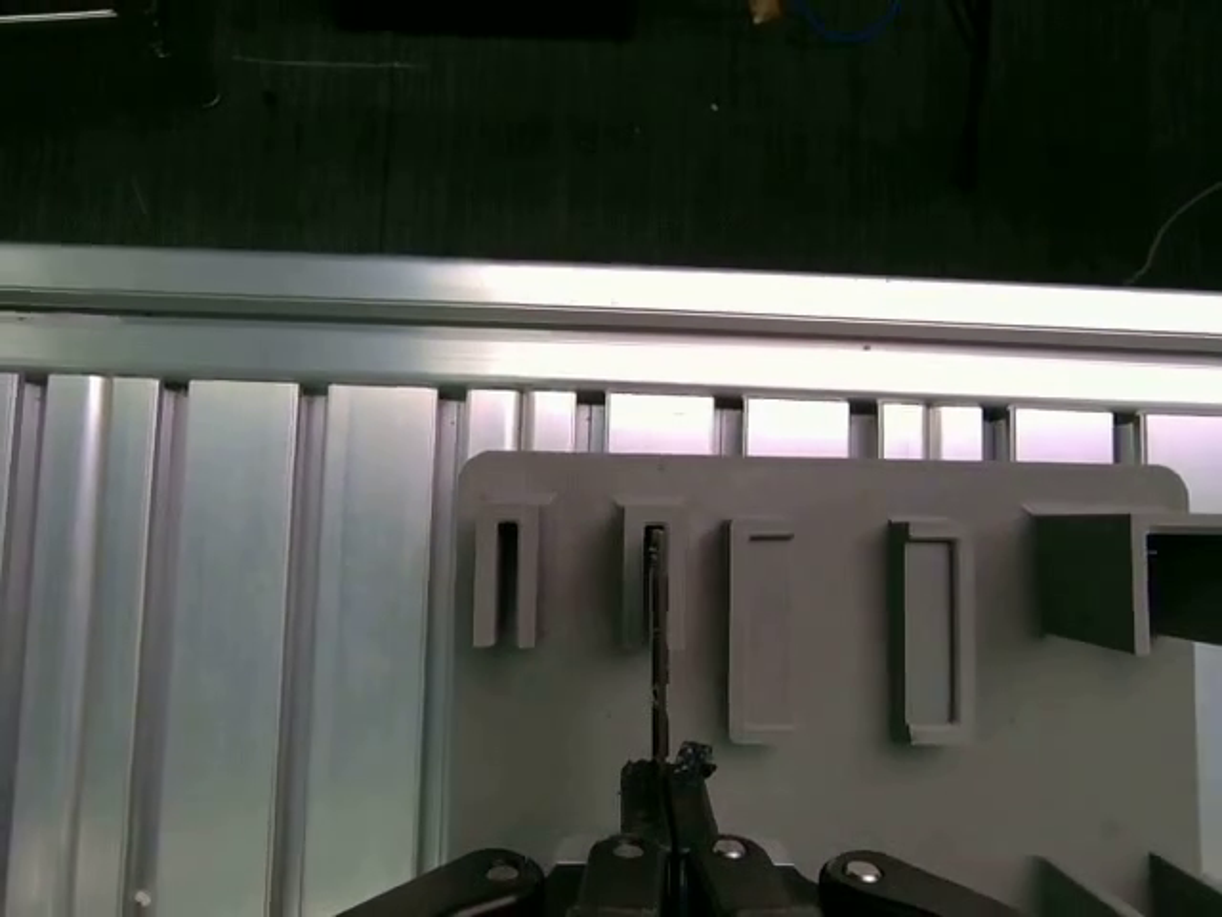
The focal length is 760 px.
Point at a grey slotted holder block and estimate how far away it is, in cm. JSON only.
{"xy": [1066, 765], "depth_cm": 20.8}
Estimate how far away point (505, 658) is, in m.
0.21
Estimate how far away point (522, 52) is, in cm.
106.0
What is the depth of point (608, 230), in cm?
104.7
